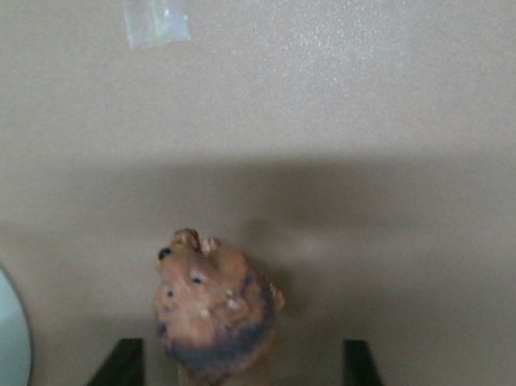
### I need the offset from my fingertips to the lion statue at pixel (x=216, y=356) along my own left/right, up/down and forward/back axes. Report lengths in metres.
0.005 meters to the left; 0.017 meters up; 0.031 meters back.

